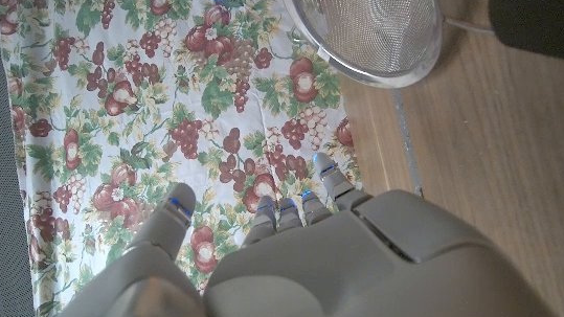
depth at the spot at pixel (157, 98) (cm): 57.2
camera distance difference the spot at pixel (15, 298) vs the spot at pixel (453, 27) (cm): 76.2
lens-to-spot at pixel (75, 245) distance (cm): 55.2
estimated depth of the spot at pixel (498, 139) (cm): 14.2
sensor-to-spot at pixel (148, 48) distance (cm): 59.1
